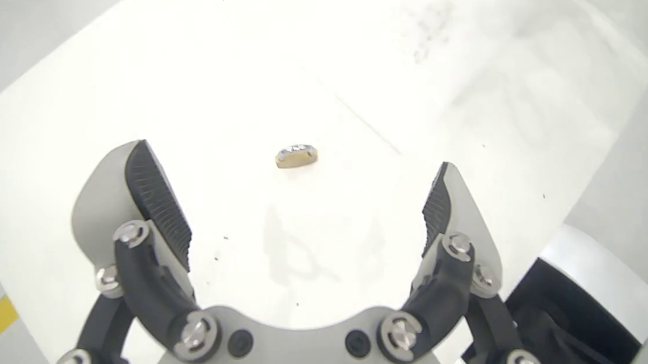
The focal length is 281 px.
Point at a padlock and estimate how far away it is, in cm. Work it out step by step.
Position in the image: (295, 155)
Edges: (274, 160), (317, 151)
Apparent span = √((317 − 274)² + (160 − 151)²) = 44 px
Real span ≈ 4.6 cm
Depth = focal length × real span / apparent span = 281 × 4.6 / 44 = 29.4 cm
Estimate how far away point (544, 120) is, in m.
0.341
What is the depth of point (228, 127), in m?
0.329
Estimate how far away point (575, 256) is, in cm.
59.4
